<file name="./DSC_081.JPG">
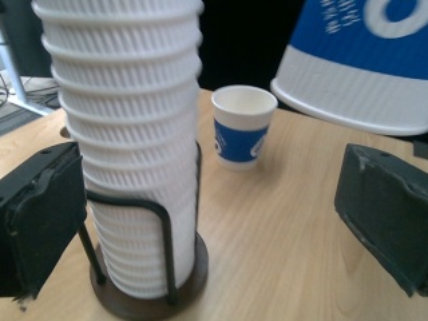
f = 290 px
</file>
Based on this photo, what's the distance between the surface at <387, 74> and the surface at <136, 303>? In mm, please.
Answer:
227
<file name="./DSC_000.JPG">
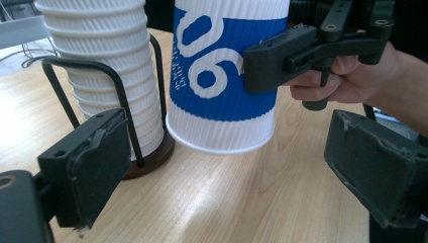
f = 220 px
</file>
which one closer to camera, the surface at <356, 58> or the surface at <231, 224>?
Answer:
surface at <356, 58>
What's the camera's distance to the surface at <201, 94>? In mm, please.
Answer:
118
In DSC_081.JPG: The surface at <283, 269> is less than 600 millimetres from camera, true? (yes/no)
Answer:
Yes.
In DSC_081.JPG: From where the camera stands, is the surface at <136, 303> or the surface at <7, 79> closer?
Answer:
surface at <136, 303>
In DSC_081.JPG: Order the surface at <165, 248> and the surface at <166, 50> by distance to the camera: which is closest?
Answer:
surface at <166, 50>
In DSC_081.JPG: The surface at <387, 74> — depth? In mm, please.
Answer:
117
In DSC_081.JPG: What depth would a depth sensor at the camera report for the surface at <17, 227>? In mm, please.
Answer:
61
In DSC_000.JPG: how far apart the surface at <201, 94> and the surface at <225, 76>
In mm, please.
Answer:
17
